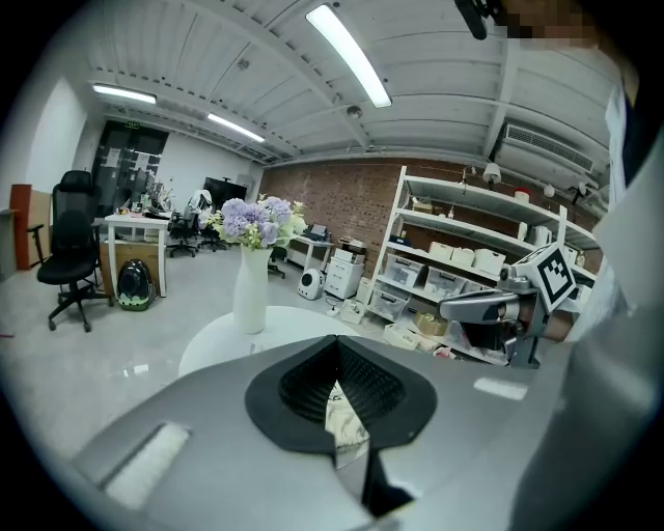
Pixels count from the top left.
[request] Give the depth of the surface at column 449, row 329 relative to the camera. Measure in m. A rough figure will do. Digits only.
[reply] 1.38
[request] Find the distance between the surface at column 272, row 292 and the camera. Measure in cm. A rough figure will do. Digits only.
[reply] 197
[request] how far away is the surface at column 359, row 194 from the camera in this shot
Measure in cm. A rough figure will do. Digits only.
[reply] 267
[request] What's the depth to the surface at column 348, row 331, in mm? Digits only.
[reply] 496
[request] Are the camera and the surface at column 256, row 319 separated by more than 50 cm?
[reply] No.
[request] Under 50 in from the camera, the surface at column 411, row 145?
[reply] No.
